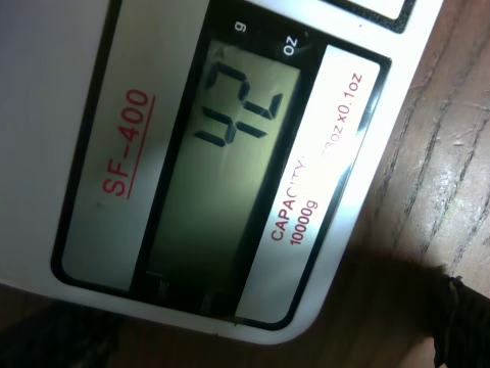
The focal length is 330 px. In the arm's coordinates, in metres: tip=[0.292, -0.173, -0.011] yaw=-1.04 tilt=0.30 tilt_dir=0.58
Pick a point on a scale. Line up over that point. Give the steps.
Scale: pixel (170, 127)
Spot straight below the gripper: (275, 302)
Offset right in the picture ≈ -0.022 m
Offset up in the picture ≈ 0.049 m
Picture right, in the arm's axes = (cos(yaw), sin(yaw)) = (cos(-1.04), sin(-1.04)) = (0.506, -0.862)
Picture up, in the arm's axes = (-sin(yaw), cos(yaw)) = (0.862, 0.506)
Move = offset right * picture right + offset up * picture up = -0.022 * (0.506, -0.862) + 0.049 * (0.862, 0.506) = (0.031, 0.044) m
Goal = tip + move = (0.292, -0.173) + (0.031, 0.044) = (0.323, -0.129) m
Distance to move = sqrt(0.031^2 + 0.044^2) = 0.054 m
Already lined up (within 0.02 m)? 0.054 >= 0.02, so no
